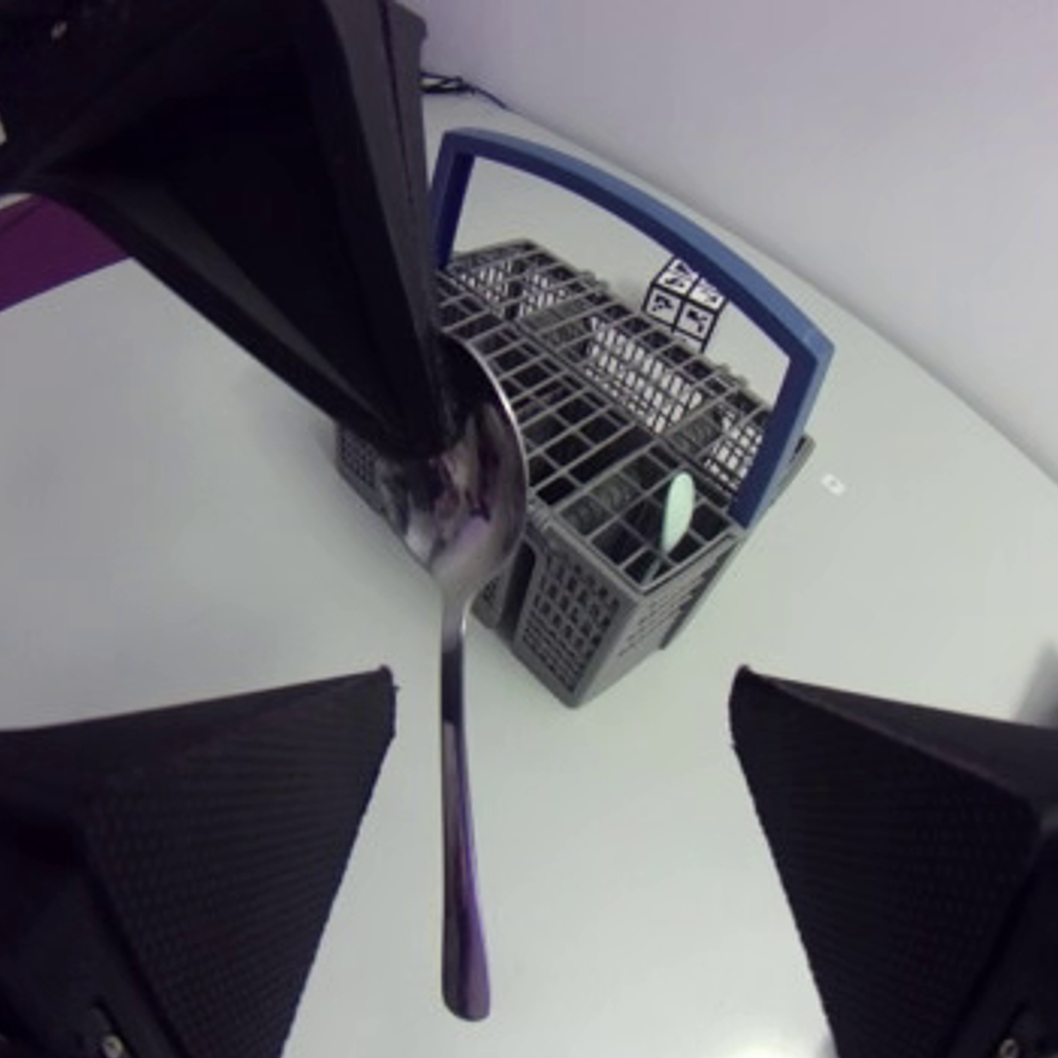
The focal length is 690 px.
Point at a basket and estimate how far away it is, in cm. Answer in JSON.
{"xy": [636, 412], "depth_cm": 31.8}
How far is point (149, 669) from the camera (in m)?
0.305
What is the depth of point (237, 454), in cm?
40.3
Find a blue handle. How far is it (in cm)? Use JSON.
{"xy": [473, 146], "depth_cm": 28.4}
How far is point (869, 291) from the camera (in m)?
0.675
